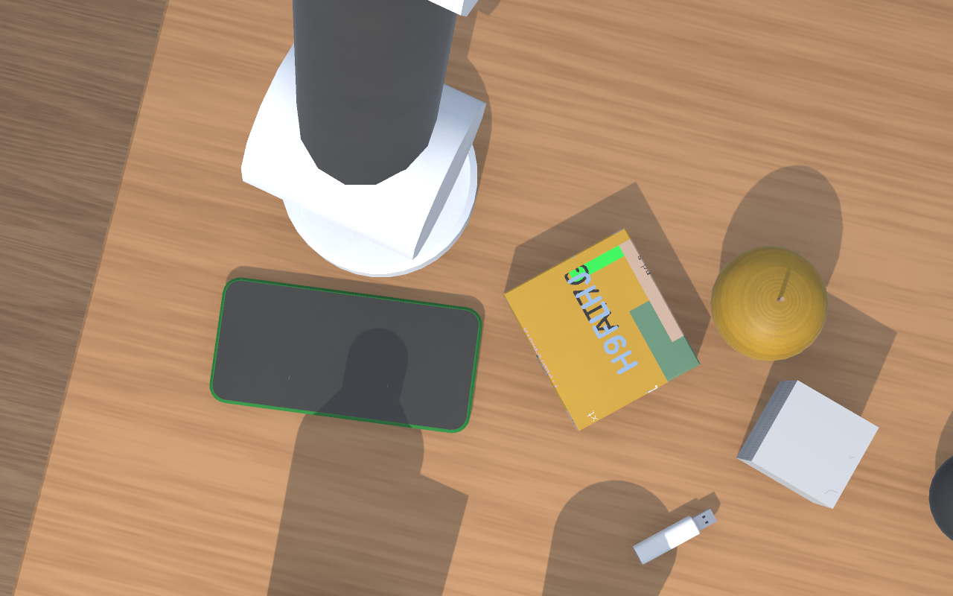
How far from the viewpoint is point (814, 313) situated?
0.895 m

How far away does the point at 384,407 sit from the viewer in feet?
3.073

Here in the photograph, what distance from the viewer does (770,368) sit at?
37.28 inches

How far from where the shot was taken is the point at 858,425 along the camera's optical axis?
89.4 centimetres

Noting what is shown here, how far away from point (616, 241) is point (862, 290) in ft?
0.495

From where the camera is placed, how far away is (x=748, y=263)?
0.901m

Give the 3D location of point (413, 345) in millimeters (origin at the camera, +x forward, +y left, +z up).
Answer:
(939, 36, -27)

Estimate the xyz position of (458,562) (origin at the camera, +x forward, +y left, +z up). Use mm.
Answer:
(940, 11, -153)

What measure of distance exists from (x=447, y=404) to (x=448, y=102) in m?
0.224

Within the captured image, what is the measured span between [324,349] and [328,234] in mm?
70

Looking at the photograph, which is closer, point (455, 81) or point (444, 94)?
point (444, 94)

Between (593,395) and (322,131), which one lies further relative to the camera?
(593,395)

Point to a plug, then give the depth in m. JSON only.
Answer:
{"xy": [673, 536], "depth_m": 0.929}

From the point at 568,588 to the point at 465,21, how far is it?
0.336m

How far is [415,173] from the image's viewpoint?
0.759 m

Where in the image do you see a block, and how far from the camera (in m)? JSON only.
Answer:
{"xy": [807, 442], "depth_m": 0.893}

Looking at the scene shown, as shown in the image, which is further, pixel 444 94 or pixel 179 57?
pixel 179 57

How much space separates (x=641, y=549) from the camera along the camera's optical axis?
0.928 meters

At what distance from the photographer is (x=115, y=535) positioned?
37.02 inches
